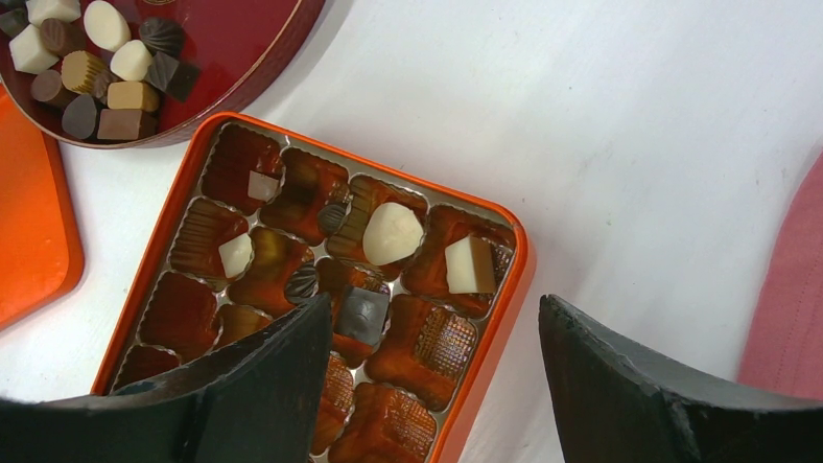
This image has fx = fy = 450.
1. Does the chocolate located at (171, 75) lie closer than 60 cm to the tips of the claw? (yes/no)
Yes
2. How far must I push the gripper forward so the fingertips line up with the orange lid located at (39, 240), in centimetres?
13.5 cm ahead.
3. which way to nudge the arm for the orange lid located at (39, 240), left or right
left
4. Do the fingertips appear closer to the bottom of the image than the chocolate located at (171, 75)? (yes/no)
Yes.
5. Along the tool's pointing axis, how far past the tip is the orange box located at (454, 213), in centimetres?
6.3 cm forward.
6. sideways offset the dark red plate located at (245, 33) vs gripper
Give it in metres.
0.128 m to the left, more or less.
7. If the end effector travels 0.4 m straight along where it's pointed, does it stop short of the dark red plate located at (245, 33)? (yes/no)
No
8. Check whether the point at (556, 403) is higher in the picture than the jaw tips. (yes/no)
No.
